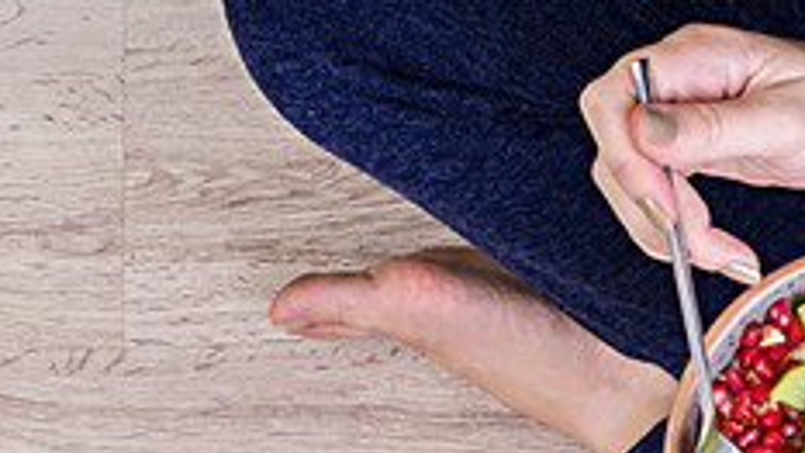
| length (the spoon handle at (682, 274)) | 11.9cm |
